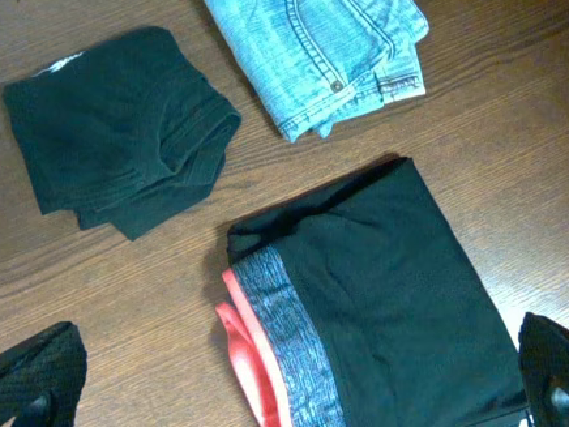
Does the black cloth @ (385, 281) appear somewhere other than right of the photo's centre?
No

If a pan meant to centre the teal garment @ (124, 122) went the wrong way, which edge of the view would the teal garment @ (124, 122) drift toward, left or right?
Left

